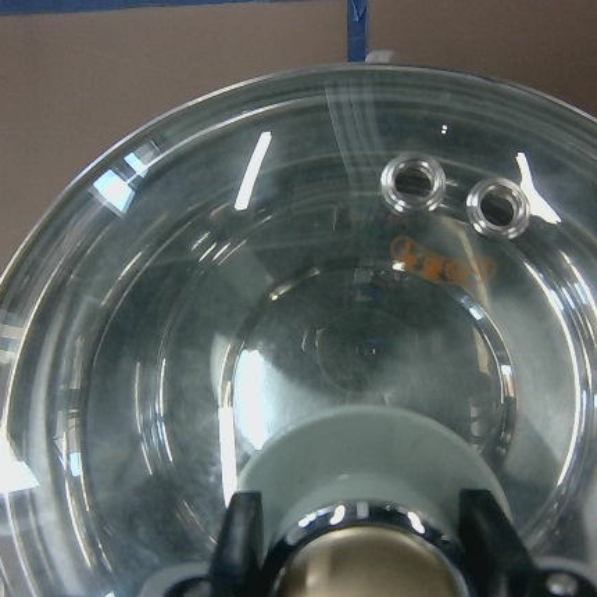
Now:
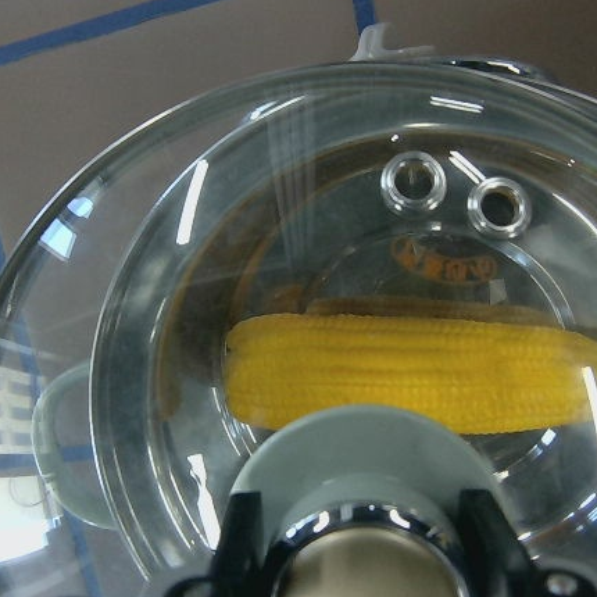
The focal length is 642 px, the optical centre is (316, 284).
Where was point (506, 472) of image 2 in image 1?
hidden
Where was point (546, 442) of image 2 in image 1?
hidden
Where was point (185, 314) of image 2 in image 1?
[133, 308]
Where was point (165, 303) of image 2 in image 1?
[116, 292]
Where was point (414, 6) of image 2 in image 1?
[406, 50]
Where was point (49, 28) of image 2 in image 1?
out of view
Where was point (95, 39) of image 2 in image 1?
[75, 14]
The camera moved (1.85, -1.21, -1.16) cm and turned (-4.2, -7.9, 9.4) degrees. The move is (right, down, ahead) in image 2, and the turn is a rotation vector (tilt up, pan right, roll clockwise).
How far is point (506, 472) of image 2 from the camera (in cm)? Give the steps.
Same point in image 1: hidden, so can't triangulate
Depth by eye ≈ 28.2 cm
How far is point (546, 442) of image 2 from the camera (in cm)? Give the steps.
Same point in image 1: hidden, so can't triangulate
Depth by eye ≈ 28.2 cm
